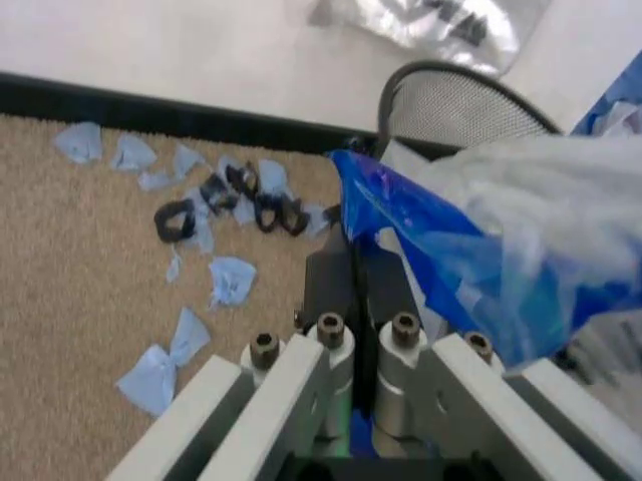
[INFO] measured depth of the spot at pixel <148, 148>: 0.49 m
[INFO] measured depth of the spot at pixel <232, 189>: 0.50 m
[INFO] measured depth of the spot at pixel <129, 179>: 0.46 m
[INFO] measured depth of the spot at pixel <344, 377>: 0.09 m
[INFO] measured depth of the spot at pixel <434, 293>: 0.12 m
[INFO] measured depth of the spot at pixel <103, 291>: 0.39 m
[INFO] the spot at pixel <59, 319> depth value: 0.36 m
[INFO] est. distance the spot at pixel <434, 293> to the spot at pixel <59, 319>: 0.41 m
